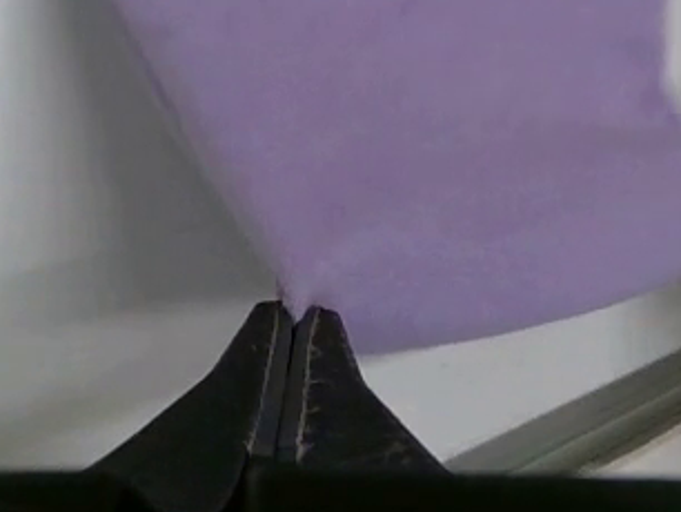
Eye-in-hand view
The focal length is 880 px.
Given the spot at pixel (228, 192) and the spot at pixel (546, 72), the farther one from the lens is the spot at pixel (546, 72).
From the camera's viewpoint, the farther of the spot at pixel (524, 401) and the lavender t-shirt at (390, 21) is the spot at pixel (524, 401).
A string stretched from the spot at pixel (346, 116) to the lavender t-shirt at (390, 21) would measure 1.3 inches.
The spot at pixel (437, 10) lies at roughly 10.4 inches from the camera.
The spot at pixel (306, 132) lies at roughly 9.4 inches from the camera.
